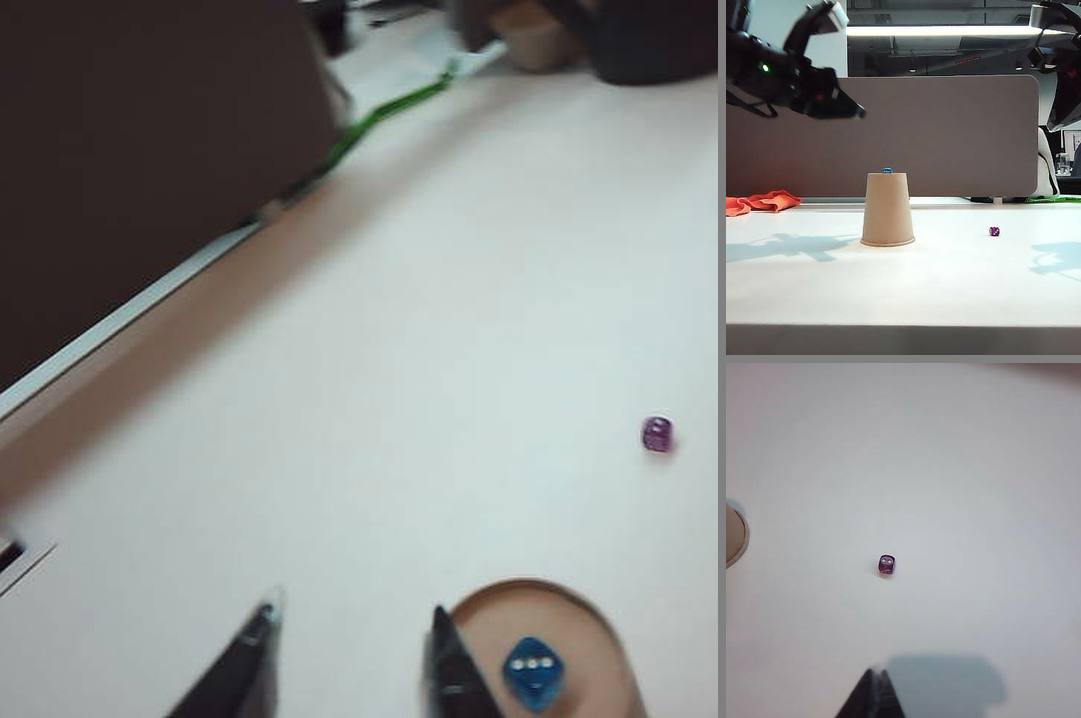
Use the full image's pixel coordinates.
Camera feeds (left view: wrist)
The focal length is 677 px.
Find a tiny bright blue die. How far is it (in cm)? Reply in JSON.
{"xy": [533, 675], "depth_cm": 16.3}
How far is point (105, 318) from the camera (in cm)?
51.4
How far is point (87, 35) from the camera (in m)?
0.439
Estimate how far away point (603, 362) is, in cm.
37.6
